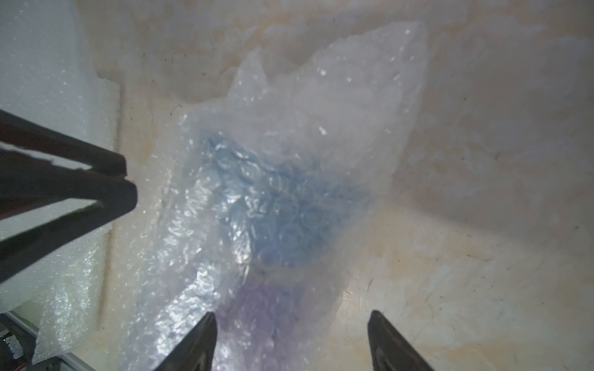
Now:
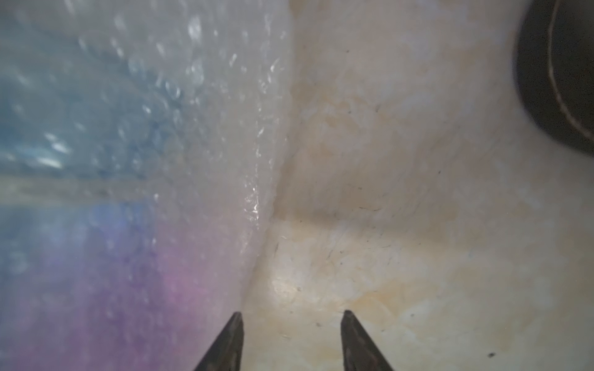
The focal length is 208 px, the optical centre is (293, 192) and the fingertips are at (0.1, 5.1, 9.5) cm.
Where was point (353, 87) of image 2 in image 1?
[469, 133]
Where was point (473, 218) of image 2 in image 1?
out of view
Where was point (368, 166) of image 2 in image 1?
[481, 214]
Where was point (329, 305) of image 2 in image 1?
[423, 348]
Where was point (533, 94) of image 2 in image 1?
out of view
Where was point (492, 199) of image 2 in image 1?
out of view
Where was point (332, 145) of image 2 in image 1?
[440, 190]
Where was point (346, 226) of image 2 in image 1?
[449, 272]
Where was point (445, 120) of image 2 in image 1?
[588, 171]
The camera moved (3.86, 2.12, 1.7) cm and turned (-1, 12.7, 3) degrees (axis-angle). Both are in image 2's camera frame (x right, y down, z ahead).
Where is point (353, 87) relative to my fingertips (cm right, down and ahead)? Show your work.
Same point in image 1: (469, 133)
Lens distortion: small
Corrected for the turn = (469, 133) rotated by (1, -12.7, -3) degrees = (399, 131)
Parallax in x = 399 - 353 = 46 px
Pixels from centre = 399 - 293 = 106 px
Depth = (focal length * move right - pixels from centre * move ahead) / parallax = (208 * 3.86 - 106 * 1.7) / 46 = (802.88 - 180.2) / 46 = 622.68 / 46 = 13.5 cm
Right of the camera ≈ 3.9 cm
Down from the camera ≈ -6.4 cm
Offset = (right, down, depth) - fingertips = (3.9, -6.4, 13.5) - (0.1, 5.1, 9.5) = (3.8, -11.5, 4.0) cm
Between the fingers? no
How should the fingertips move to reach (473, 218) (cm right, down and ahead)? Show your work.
Same point in image 1: out of view, so can't triangulate
Depth by eye ≈ 14.2 cm
Right of the camera ≈ 12.3 cm
Down from the camera ≈ 1.6 cm
Offset = (right, down, depth) - fingertips = (12.3, 1.6, 14.2) - (0.1, 5.1, 9.5) = (12.2, -3.5, 4.7) cm
Between the fingers? no
